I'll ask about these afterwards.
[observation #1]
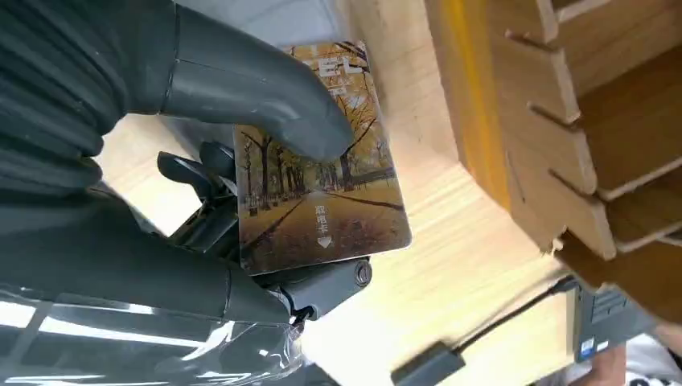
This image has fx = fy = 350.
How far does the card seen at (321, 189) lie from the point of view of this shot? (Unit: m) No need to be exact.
0.12 m

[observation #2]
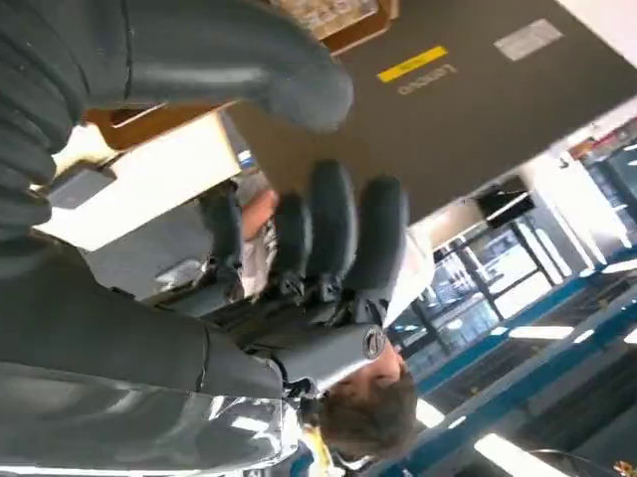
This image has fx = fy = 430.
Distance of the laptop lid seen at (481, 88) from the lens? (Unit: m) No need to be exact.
0.40 m

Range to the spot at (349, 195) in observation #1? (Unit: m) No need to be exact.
0.12 m

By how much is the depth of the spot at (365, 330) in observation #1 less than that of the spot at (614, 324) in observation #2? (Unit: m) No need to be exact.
3.20 m

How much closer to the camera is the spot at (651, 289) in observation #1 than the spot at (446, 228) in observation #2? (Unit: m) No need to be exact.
2.91 m

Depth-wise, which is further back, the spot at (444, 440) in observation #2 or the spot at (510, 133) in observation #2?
The spot at (444, 440) in observation #2

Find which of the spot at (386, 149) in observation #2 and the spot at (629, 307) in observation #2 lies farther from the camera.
The spot at (629, 307) in observation #2

